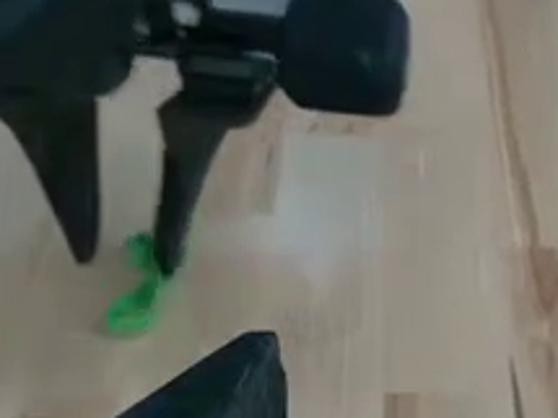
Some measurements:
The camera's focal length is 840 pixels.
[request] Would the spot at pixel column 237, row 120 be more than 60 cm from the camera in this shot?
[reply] no
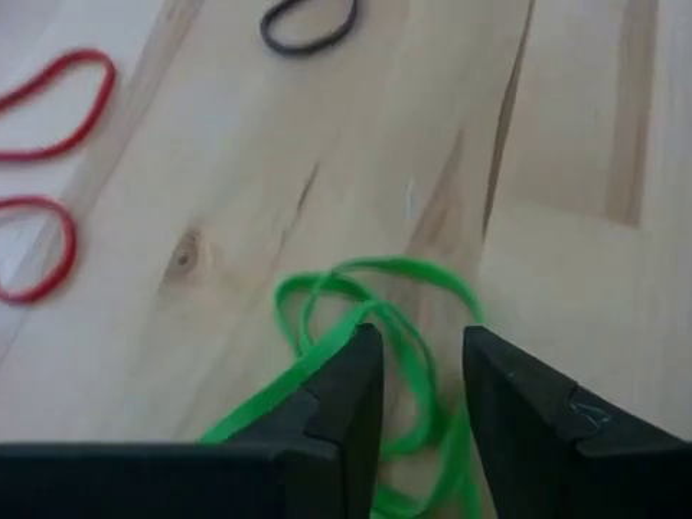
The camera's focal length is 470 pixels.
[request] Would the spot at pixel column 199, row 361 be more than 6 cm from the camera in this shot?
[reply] yes
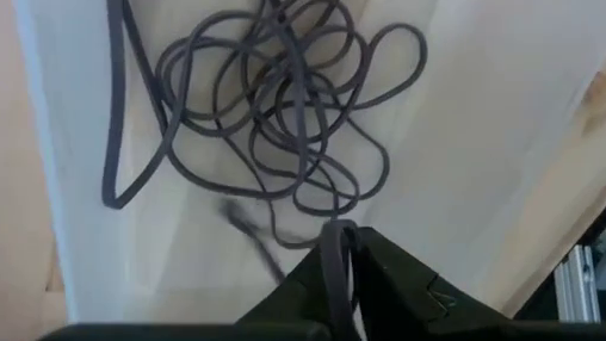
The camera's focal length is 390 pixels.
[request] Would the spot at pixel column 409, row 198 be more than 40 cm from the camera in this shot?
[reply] no
